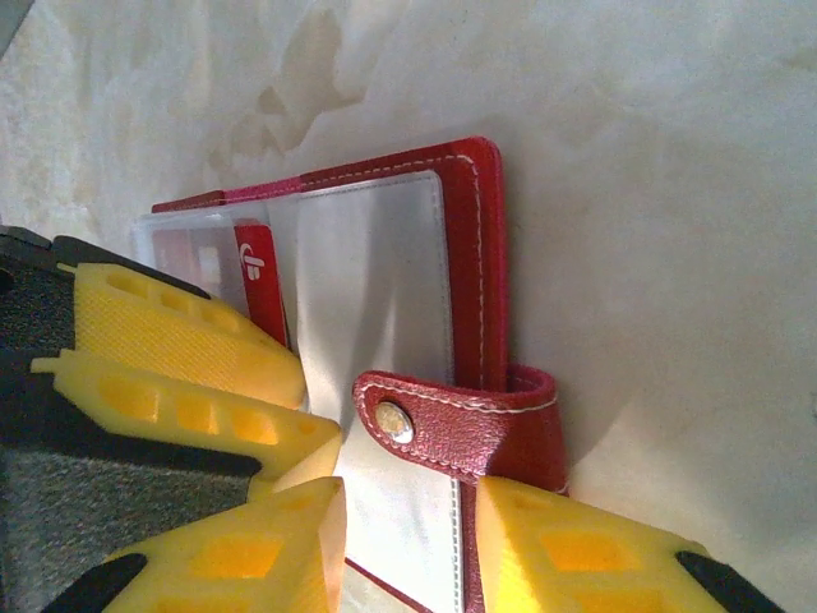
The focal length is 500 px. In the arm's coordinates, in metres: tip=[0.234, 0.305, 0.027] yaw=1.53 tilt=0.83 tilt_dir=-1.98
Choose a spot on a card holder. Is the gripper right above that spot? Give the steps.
Card holder: at (478, 415)
Going straight down, the gripper lands at: (439, 486)
Offset right in the image ≈ 0.010 m
Offset up in the image ≈ 0.018 m
Image right, in the arm's axes = (cos(yaw), sin(yaw)) = (cos(1.53), sin(1.53)) = (0.041, 0.999)
Image up, in the arm's axes = (-sin(yaw), cos(yaw)) = (-0.999, 0.041)
Move = offset right × image right + offset up × image up = 0.010 × (0.041, 0.999) + 0.018 × (-0.999, 0.041) = (-0.018, 0.011) m
Goal = tip + move = (0.234, 0.305) + (-0.018, 0.011) = (0.216, 0.316) m
Distance to move = √((-0.018)² + 0.011²) = 0.021 m
Lined up (within 0.02 m)? 0.021 ≥ 0.02, so no
